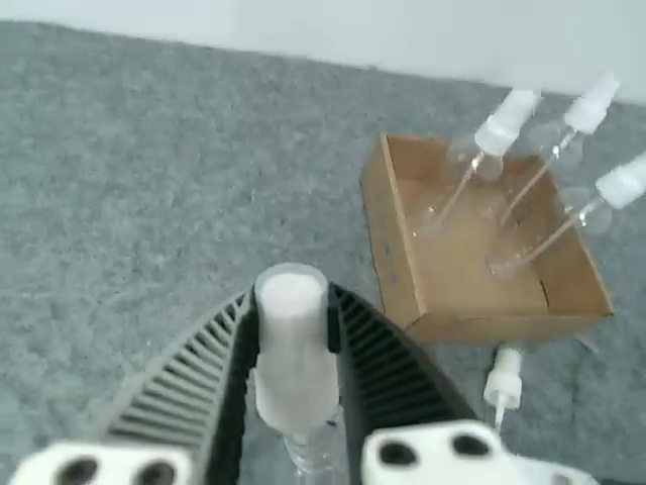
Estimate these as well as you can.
Seen from the camera, the surface at [497, 260] lies at a depth of 16.5 inches.
The z-distance from the camera to the surface at [593, 170] is 20.1 inches.
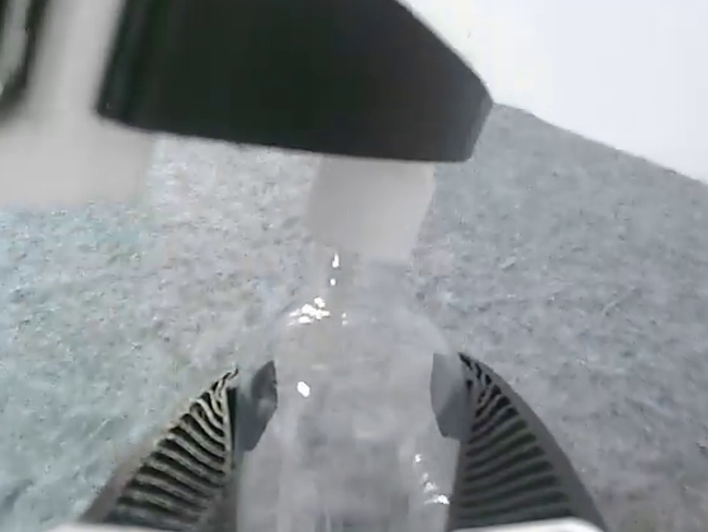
Seen from the camera, the surface at [166, 394] lies at a depth of 10.5 inches.
The z-distance from the camera to the surface at [685, 71] is 15.0 inches.
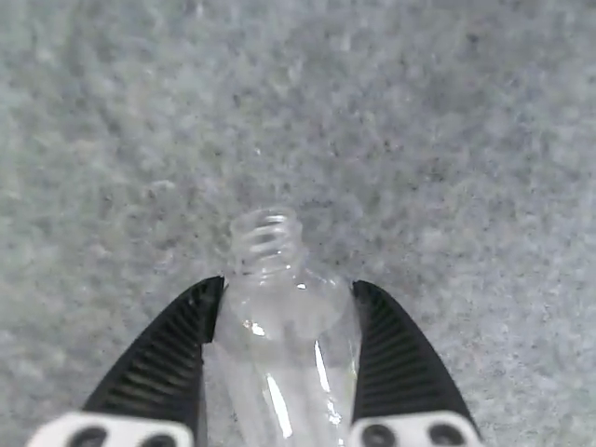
Seen from the camera, the surface at [36, 222] lies at a depth of 5.0 inches.
The z-distance from the camera to the surface at [548, 74] is 5.0 inches.
